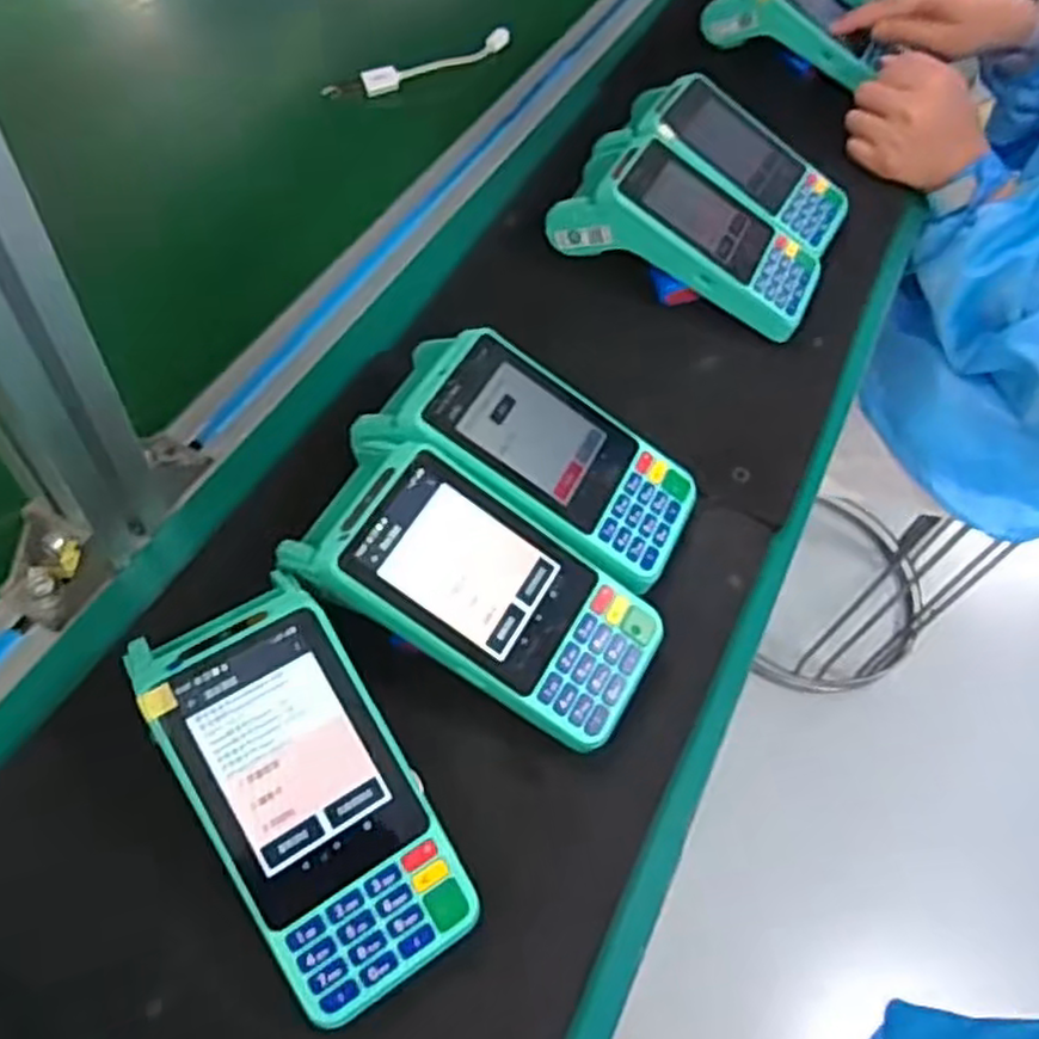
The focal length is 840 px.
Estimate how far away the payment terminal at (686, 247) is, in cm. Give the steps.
Edge pixels: (552, 207), (806, 312)
Physical span ≈ 17.8 cm
Span in pixels = √((806 - 552)² + (312 - 207)²) = 275 px
Distance from the camera = focal length · physical span / span in pixels = 840 · 17.8 / 275 = 54.4 cm
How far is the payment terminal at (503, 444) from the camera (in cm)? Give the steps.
Edge pixels: (403, 381), (688, 521)
Physical span ≈ 16.3 cm
Span in pixels = √((688 - 403)² + (521 - 381)²) = 318 px
Distance from the camera = focal length · physical span / span in pixels = 840 · 16.3 / 318 = 43.1 cm
